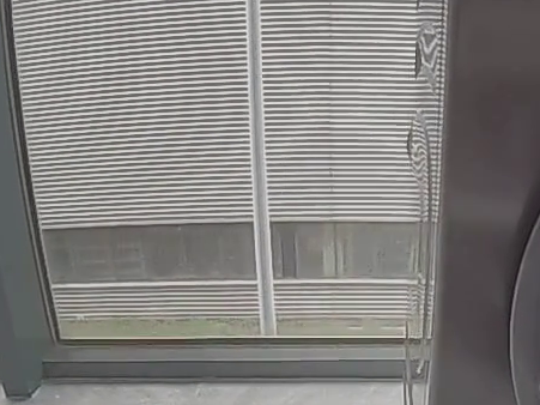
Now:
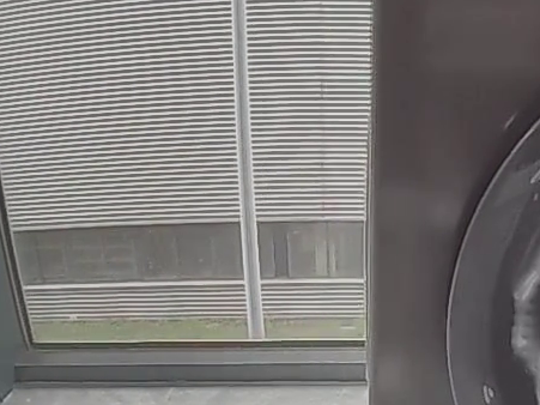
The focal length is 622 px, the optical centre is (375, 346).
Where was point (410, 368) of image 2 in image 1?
[474, 364]
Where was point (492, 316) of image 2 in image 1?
out of view
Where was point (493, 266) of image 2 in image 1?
out of view
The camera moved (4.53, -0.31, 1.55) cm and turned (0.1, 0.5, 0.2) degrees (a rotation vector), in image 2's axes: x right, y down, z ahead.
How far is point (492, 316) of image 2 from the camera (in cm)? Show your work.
Same point in image 1: out of view, so can't triangulate
Depth ≈ 44.8 cm
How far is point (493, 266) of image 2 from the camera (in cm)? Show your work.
Same point in image 1: out of view, so can't triangulate
Depth ≈ 43.4 cm
